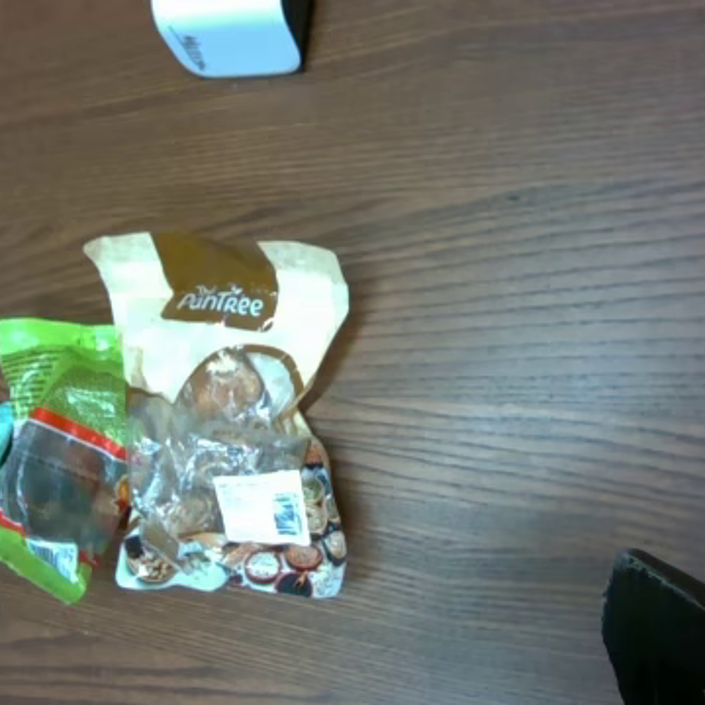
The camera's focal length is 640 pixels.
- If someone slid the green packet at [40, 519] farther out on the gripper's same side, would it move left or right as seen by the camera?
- Left.
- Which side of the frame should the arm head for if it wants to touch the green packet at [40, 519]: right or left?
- Left.
